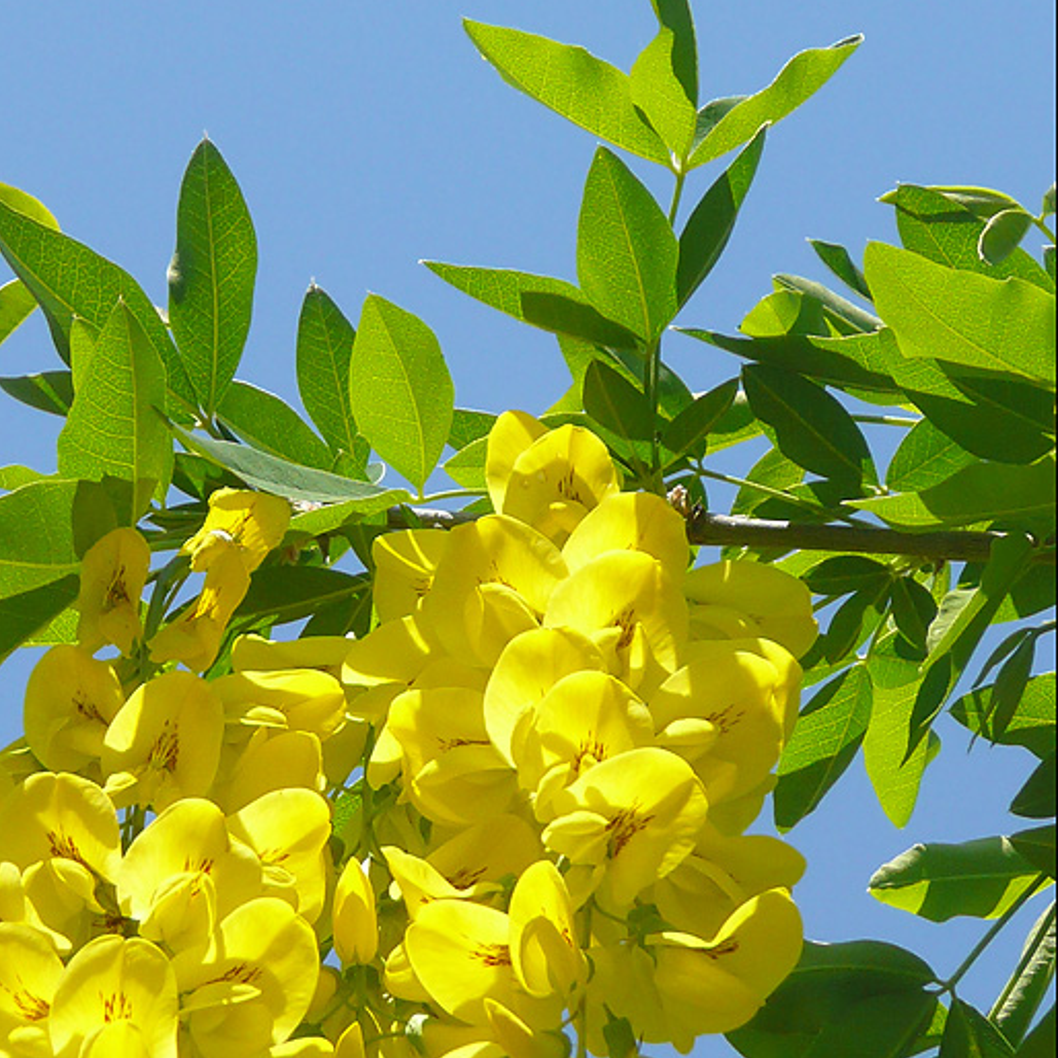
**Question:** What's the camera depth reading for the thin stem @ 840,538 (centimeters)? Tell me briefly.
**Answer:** Close to 44.7 cm.

